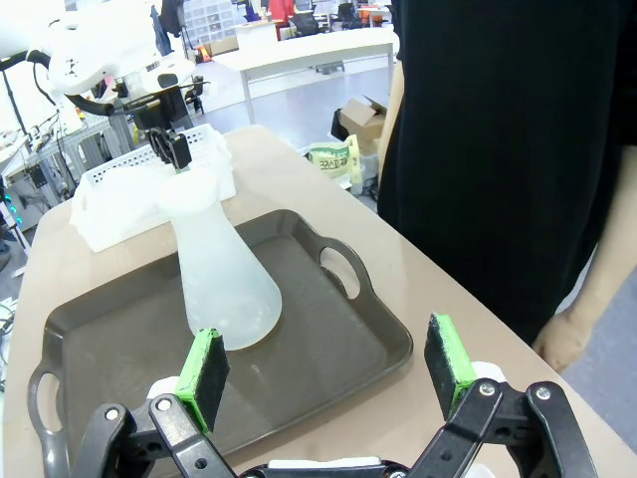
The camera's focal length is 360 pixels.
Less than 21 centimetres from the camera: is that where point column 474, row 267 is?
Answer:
no
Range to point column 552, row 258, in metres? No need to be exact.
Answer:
0.38
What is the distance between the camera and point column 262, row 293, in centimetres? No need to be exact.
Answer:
35
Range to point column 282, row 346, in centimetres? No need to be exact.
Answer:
35
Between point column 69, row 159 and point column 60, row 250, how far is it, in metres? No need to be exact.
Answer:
1.83
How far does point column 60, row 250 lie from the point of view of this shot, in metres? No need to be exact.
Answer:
0.56
